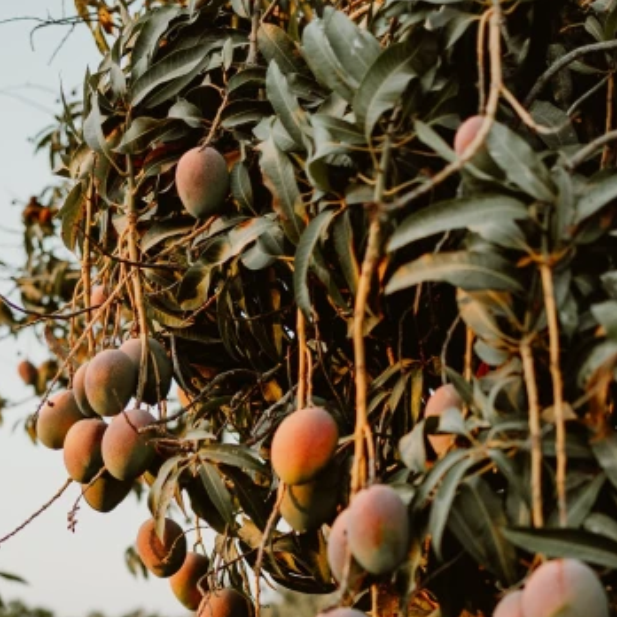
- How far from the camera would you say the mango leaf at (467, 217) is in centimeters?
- 184 cm.
